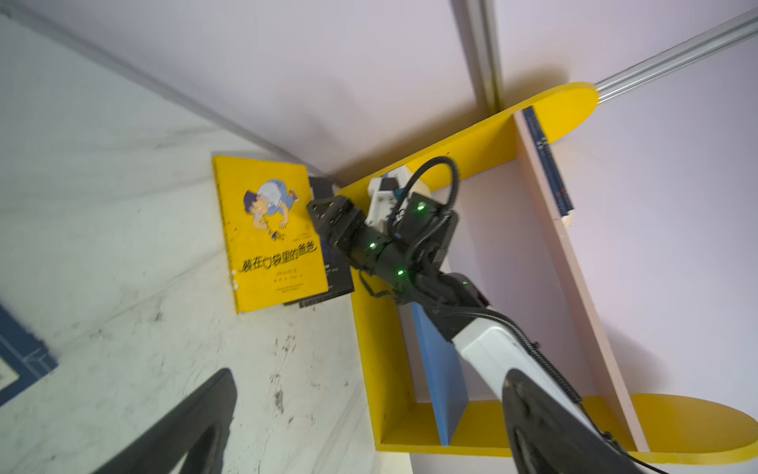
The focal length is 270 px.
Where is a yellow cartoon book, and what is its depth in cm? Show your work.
Pixel: (264, 190)
Opposite edges: (257, 160), (283, 302)
Size in pixels = sqrt((283 - 257)^2 + (302 - 160)^2) = 144 px
Actual size: about 20.9 cm
Distance from the camera = focal length * actual size / size in pixels = 270 * 20.9 / 144 = 39.2 cm
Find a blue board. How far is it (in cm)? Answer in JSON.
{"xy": [448, 394], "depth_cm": 52.4}
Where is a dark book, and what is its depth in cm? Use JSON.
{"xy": [333, 267], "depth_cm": 48.9}
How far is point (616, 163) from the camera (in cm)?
55.3
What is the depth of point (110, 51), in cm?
32.2
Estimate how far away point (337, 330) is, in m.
0.513
